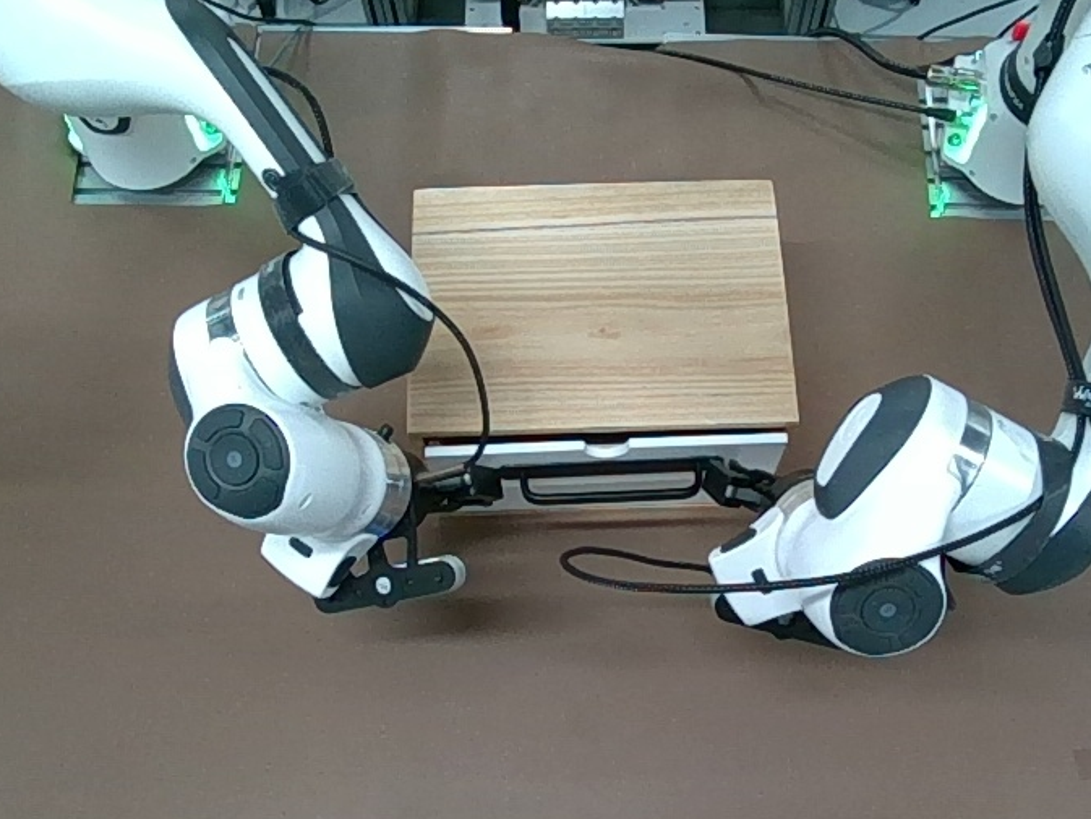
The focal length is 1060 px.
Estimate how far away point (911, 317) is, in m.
1.213
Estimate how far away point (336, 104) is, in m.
1.313
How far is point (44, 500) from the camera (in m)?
1.145
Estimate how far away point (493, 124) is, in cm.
129.0
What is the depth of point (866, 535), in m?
0.646
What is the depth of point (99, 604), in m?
1.107
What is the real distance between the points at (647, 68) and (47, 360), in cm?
79.7
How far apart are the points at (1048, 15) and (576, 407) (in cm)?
63.4
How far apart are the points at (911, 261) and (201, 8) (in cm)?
86.6
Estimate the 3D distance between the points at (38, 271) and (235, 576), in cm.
46.4
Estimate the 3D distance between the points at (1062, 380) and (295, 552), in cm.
87.0
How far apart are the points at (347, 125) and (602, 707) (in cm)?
78.8
